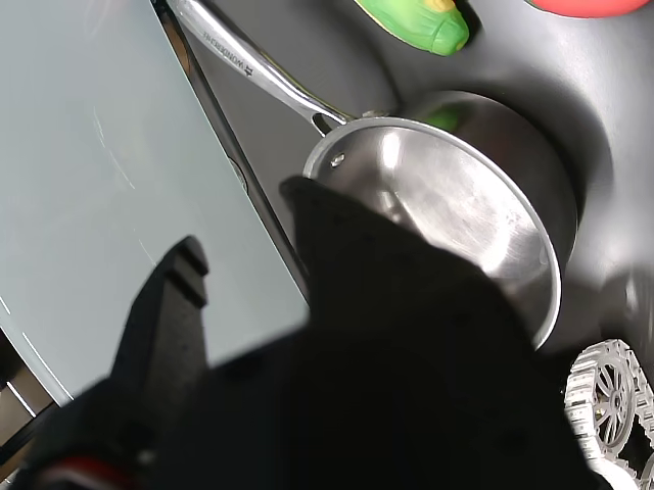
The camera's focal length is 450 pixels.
Q: What's the camera's distance to the spot at 607,52?
A: Depth: 20.4cm.
Q: How far off is the big shiny round saucepan at pixel 461,193 from whoever took this picture?
A: 36.1cm or so.
Q: For the spot at 77,365 and the yellow-green toy corn cob at pixel 419,21, whose distance to the camera is larger?
A: That would be the spot at 77,365.
Q: Need depth of the spot at 591,373 from the camera.
A: Estimated at 27.6cm.
Q: Which object, the spot at 135,243 or the spot at 16,396, has more distance to the camera?
A: It's the spot at 16,396.
Q: Please compute the straight-line distance between the spot at 77,365 and the spot at 591,373.
A: About 50.6cm, straight-line.
Q: Compute the depth of the spot at 262,239 in camera coordinates.
A: Looks like 58.1cm.
